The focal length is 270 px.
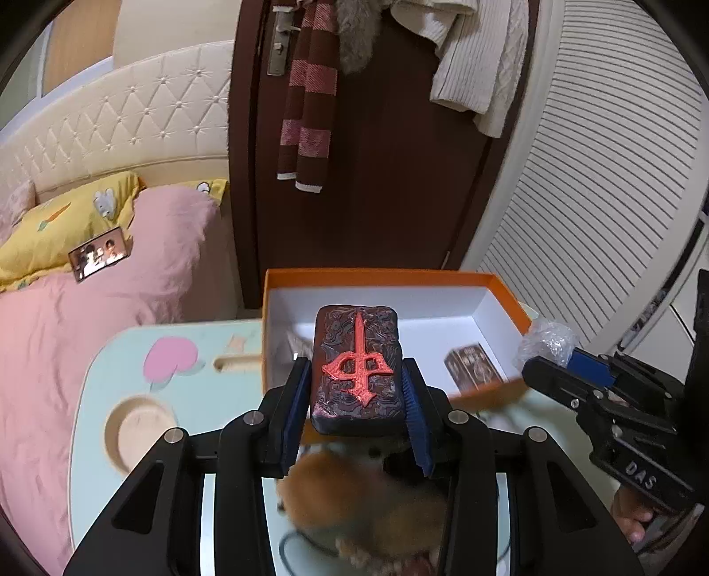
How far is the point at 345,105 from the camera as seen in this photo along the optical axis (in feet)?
1.82

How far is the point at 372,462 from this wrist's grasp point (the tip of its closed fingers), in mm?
99

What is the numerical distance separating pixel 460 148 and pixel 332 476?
82.1 cm

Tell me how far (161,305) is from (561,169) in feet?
3.11

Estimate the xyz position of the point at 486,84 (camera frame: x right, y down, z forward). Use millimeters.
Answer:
(318, -506, 443)

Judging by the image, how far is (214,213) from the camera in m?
0.61

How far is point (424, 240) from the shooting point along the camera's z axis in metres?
0.89

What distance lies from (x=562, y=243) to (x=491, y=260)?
304mm

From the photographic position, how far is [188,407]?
0.585 feet

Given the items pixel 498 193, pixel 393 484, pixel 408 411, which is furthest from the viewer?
pixel 498 193

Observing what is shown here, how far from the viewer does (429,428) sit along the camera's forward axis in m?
0.07

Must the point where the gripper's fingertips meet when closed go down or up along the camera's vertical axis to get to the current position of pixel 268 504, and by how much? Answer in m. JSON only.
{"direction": "down", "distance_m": 0.105}

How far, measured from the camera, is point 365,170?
69.5 centimetres

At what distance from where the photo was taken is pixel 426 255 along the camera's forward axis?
0.94m

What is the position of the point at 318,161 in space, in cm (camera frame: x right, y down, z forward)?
(-7.7, -30.9, 56.4)

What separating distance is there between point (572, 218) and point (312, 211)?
2.357 ft

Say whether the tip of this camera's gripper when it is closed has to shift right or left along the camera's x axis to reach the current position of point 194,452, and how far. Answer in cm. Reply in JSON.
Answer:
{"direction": "left", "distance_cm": 4.8}

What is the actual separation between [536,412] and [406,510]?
0.568 ft

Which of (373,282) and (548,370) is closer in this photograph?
(548,370)

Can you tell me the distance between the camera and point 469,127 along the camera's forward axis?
616mm

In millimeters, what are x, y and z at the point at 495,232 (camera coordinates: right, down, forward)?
(476, -214, 804)

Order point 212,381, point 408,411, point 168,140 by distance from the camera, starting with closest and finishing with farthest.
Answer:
point 408,411 < point 212,381 < point 168,140

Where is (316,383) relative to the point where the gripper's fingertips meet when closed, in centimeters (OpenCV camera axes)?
(-1.3, -0.2, -3.1)

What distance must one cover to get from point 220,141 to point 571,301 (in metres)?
0.97

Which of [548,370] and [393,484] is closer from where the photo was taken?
[548,370]

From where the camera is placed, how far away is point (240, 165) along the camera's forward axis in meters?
0.62

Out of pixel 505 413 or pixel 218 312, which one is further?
pixel 218 312
